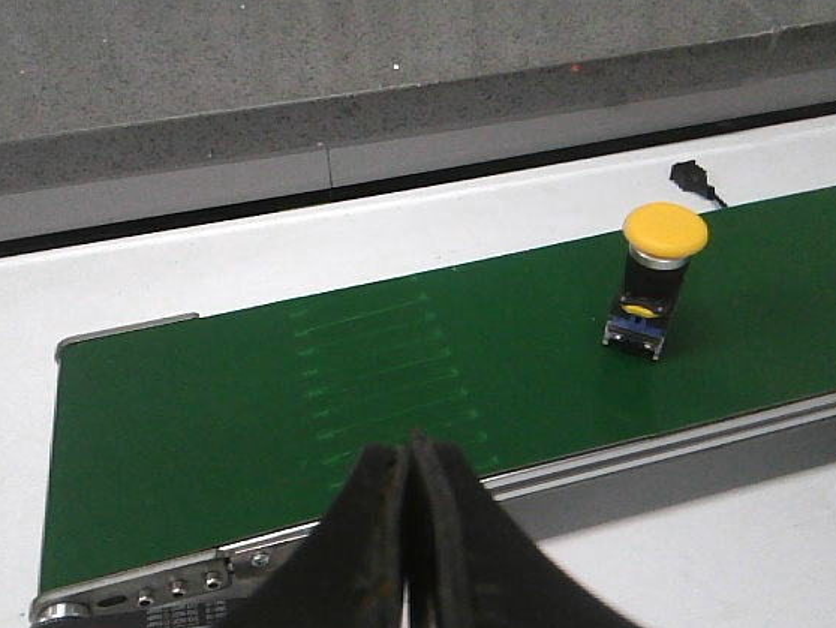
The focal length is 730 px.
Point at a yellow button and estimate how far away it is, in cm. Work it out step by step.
Position in the image: (664, 230)
Endpoints: (624, 230), (707, 230)
Span in pixels = 707 - 624 = 83 px
Real span: about 3.7 cm
Depth = focal length * real span / span in pixels = 730 * 3.7 / 83 = 32.5 cm
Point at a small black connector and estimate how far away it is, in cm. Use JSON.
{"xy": [691, 177], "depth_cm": 59.9}
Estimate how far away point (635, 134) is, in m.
0.65
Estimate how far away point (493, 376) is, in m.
0.39
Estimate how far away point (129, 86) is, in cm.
56.6
